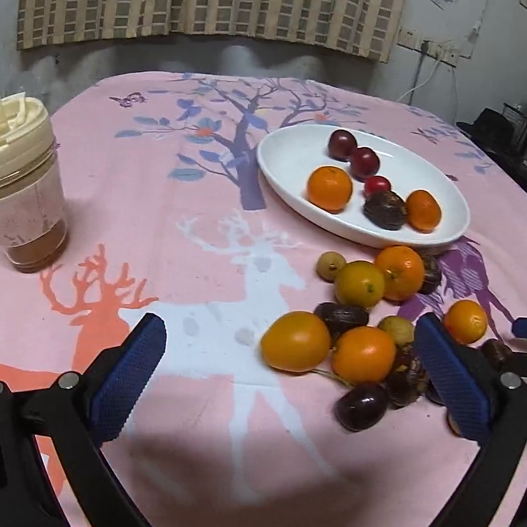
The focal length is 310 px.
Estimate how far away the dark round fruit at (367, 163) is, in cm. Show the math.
Actual size ≈ 3.8 cm
Edges: (349, 163), (380, 163)
Size in the image = 380 - 349 = 31 px
Depth = focal length × actual size / size in the image = 310 × 3.8 / 31 = 38.0 cm
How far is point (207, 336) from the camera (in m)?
0.179
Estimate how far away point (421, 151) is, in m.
0.521
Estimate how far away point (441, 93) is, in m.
1.179
